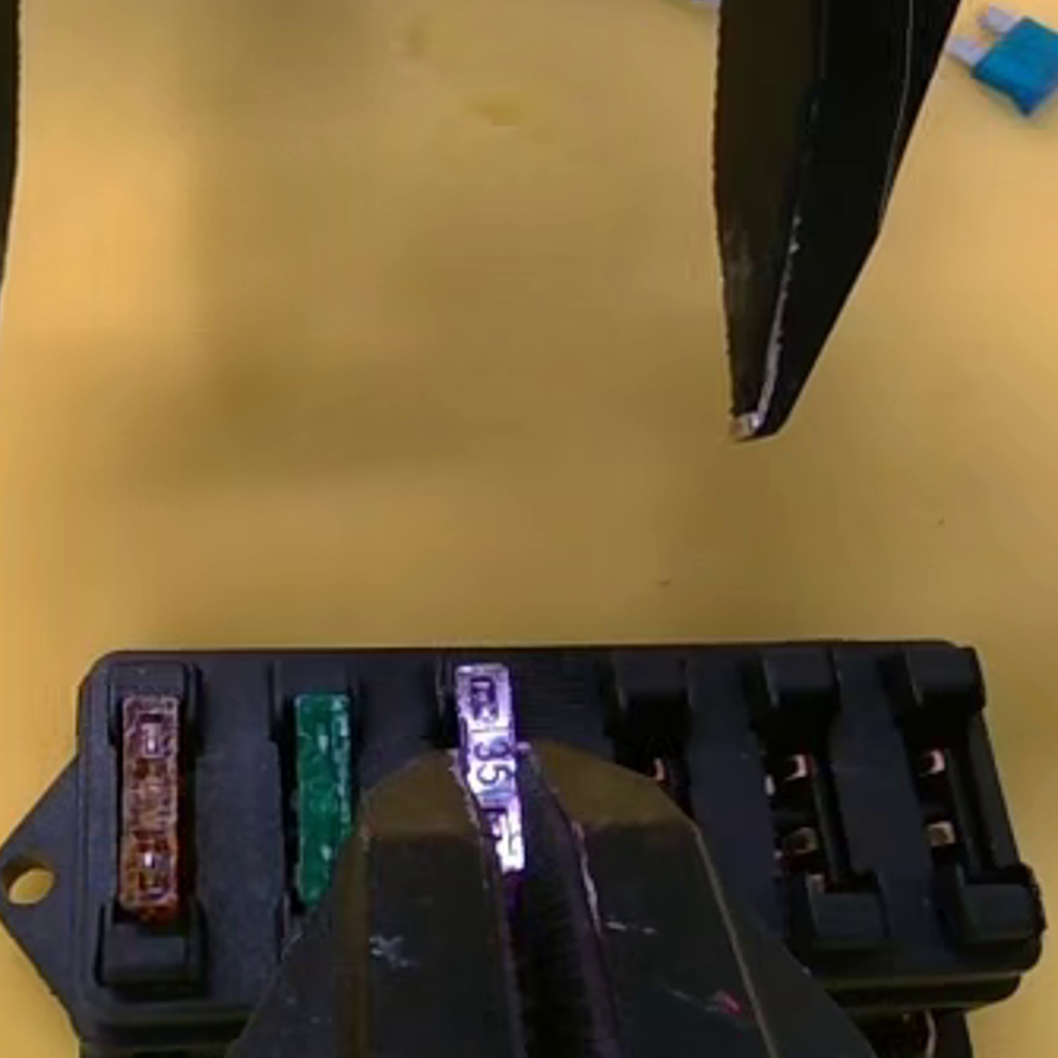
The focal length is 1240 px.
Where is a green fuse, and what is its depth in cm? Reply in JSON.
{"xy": [323, 715], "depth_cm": 11.6}
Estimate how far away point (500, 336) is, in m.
0.159
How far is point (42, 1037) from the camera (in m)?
0.122
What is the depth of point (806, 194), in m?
0.106
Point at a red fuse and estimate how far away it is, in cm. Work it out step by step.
Position in the image: (146, 844)
Endpoints: (150, 696), (150, 923)
Apparent size = 923 - 696 = 227 px
Real size: about 2.1 cm
Distance from the camera = focal length * real size / apparent size = 1240 * 2.1 / 227 = 11.5 cm
